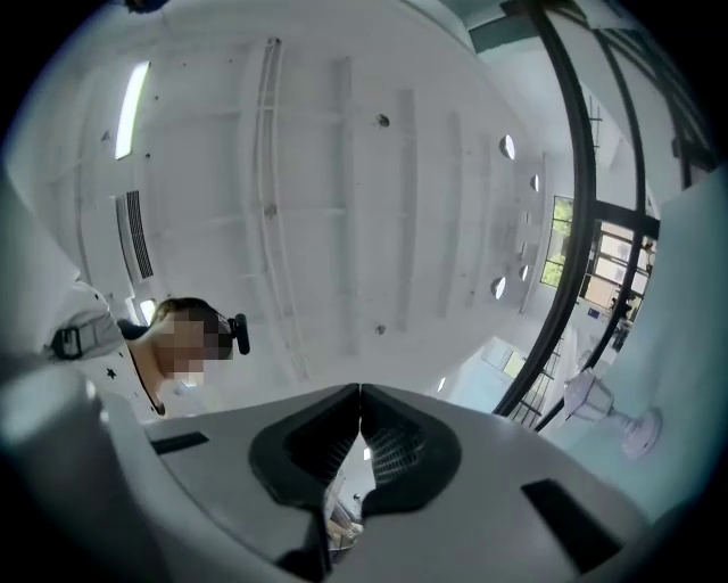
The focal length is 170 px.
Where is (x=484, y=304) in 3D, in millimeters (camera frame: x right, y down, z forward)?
(4242, 231, 5309)

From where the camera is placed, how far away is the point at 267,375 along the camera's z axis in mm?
2678

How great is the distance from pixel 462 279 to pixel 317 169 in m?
4.531

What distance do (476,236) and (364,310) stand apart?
3868 mm

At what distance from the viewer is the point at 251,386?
8.443ft

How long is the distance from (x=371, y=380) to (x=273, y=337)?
1.968m

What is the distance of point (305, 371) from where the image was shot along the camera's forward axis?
9.558ft

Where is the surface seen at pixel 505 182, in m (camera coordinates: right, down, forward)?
(4.521, -3.655, 3.908)

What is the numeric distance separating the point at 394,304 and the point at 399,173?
2.643 meters

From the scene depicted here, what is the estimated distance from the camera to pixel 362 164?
2.355m

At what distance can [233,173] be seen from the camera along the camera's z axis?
1519mm

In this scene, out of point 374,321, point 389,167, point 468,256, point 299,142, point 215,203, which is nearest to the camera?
point 215,203

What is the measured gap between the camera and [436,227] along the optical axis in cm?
360.6

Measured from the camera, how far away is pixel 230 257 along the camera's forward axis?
1.866 meters

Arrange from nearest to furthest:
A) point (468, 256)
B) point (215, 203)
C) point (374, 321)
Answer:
point (215, 203), point (374, 321), point (468, 256)

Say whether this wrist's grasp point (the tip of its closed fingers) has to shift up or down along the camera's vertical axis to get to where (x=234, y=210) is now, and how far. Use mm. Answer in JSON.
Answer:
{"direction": "up", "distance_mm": 1136}

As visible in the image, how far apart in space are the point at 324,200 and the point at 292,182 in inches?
20.47

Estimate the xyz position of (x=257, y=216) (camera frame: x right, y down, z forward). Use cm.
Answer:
(-127.4, -98.1, 178.0)

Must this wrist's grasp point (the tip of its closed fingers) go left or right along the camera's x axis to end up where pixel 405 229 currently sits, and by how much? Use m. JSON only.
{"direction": "right", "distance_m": 0.849}

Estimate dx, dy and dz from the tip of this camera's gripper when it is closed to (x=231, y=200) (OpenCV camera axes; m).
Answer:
(-1.598, -1.239, 1.528)

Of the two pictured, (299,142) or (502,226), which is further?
(502,226)

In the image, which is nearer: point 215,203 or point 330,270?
point 215,203

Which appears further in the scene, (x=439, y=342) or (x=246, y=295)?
(x=439, y=342)

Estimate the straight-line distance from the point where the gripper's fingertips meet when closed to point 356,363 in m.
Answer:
3.548

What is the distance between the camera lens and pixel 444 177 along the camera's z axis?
10.506 ft

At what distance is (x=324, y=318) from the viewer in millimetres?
2945

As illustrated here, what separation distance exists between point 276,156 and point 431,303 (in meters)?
4.456
